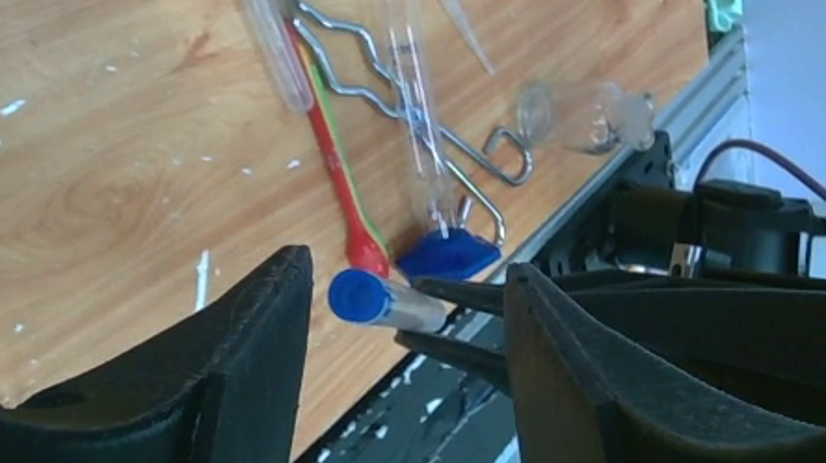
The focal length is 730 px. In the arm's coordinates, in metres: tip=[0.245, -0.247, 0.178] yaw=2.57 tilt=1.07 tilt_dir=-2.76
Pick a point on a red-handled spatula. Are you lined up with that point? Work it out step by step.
Red-handled spatula: at (332, 158)
Going straight down, the gripper lands at: (73, 191)
Gap right in the image ≈ 0.122 m
Gap up in the image ≈ 0.010 m
Image right, in the arm's axes = (cos(yaw), sin(yaw)) = (cos(2.57), sin(2.57)) = (-0.841, 0.541)
Image up, in the arm's axes = (-sin(yaw), cos(yaw)) = (-0.541, -0.841)
Move = gap right * image right + gap up * image up = 0.122 * (-0.841, 0.541) + 0.010 * (-0.541, -0.841) = (-0.108, 0.058) m
New position = tip + move = (0.245, -0.247) + (-0.108, 0.058) = (0.137, -0.189) m
Distance to move = sqrt((-0.108)^2 + 0.058^2) = 0.123 m
Lined up (within 0.02 m)? 0.123 >= 0.02, so no
